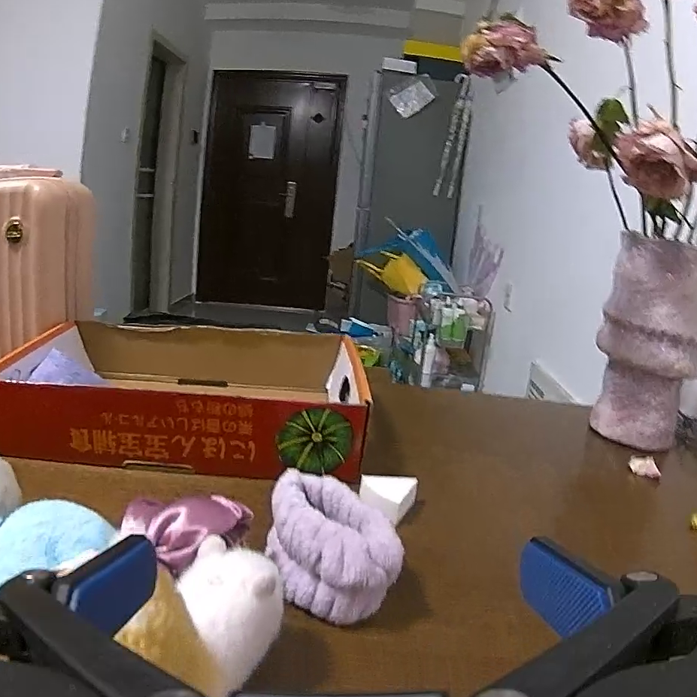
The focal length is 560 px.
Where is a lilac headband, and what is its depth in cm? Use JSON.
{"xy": [336, 554], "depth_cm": 27.8}
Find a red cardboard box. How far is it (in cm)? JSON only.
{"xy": [174, 430], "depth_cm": 41.1}
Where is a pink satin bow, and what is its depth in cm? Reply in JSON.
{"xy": [186, 516], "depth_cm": 26.2}
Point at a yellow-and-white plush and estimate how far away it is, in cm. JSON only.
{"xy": [227, 610], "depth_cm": 21.6}
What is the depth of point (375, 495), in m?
0.395
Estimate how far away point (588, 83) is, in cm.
118.1
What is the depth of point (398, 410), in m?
0.611
